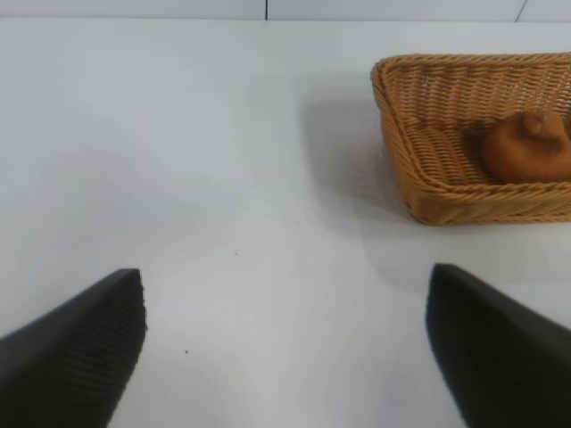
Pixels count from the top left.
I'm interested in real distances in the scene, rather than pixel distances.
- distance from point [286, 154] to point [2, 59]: 0.383 m
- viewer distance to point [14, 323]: 0.376 m
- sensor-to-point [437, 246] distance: 0.447 m
